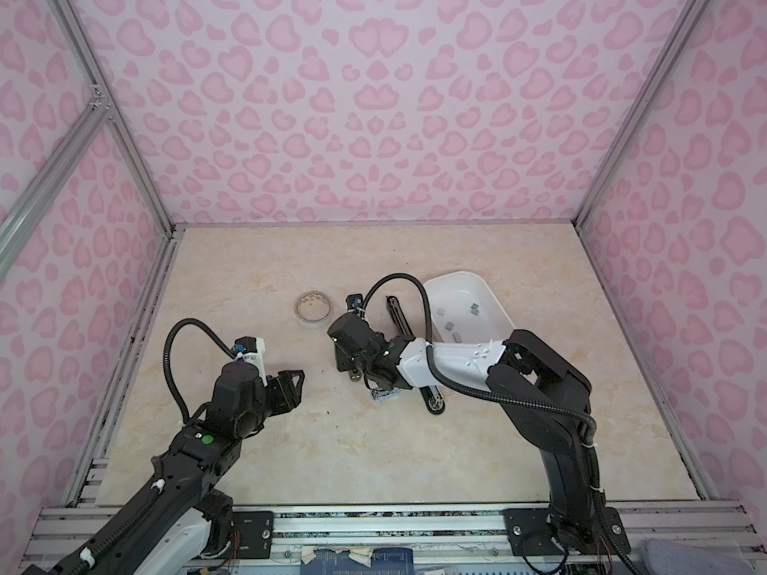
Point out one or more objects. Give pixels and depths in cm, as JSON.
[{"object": "clear tape roll", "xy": [312, 306], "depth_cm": 105.6}]
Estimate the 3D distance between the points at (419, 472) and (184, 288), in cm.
70.8
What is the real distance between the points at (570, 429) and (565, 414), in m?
0.017
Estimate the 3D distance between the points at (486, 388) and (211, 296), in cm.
77.3
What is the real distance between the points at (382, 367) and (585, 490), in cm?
32.4
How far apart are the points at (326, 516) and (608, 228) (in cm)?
98.4
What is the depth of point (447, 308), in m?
1.045
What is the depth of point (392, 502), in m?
0.781
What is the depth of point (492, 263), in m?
1.147
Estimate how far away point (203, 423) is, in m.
0.652
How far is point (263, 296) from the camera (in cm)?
108.9
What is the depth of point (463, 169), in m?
1.133
